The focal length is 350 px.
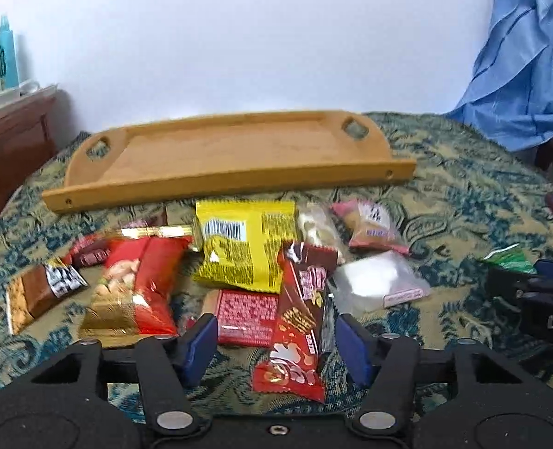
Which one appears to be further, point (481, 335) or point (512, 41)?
point (512, 41)

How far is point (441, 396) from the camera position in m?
0.152

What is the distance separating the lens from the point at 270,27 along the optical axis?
632 millimetres

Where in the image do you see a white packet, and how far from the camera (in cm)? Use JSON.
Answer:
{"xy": [372, 281], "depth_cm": 20.2}

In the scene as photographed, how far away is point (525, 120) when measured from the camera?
2.021 ft

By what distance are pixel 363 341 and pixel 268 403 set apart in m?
0.077

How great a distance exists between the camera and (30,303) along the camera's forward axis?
0.188m

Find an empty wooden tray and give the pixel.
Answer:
(229, 163)

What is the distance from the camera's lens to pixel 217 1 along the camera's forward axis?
1.934ft

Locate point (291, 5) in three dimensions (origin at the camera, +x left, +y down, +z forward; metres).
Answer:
(-0.030, -0.453, 0.613)

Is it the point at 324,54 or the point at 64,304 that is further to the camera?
the point at 324,54

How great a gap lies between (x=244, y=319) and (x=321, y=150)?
271 mm

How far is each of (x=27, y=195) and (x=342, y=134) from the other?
441mm

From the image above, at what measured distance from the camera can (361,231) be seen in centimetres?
23.5

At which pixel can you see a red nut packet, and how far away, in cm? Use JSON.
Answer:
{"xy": [136, 292], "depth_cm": 17.1}

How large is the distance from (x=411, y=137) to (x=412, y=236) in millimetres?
276

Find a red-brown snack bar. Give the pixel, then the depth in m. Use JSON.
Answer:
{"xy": [300, 325], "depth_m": 0.172}

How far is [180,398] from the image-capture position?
66 millimetres

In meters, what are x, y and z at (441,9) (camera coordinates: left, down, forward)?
(-0.389, -0.515, 0.636)

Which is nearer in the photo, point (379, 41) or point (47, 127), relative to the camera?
point (47, 127)

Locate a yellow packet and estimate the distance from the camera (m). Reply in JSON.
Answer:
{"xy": [243, 246], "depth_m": 0.225}

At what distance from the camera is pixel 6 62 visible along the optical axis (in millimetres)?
499
